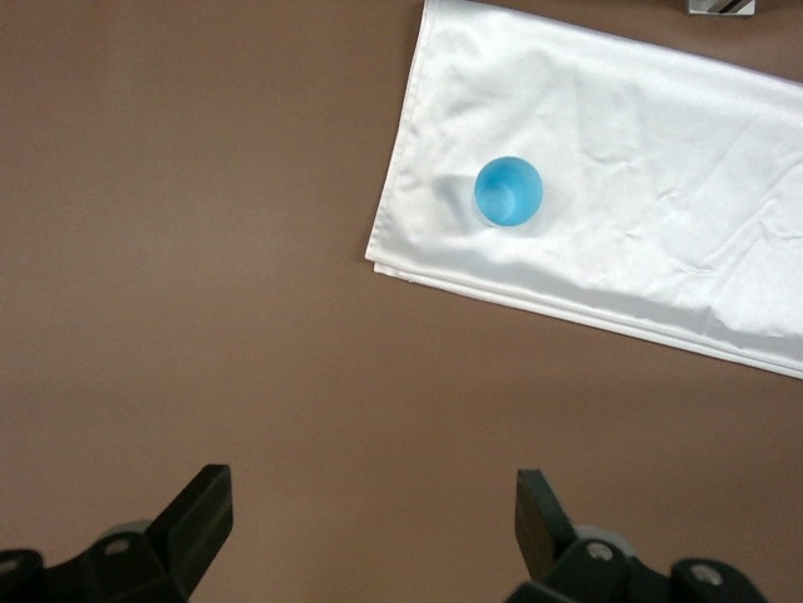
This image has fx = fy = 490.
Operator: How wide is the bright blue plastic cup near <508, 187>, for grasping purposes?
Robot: 0.075 metres.
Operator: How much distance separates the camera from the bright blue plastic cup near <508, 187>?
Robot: 0.564 metres.
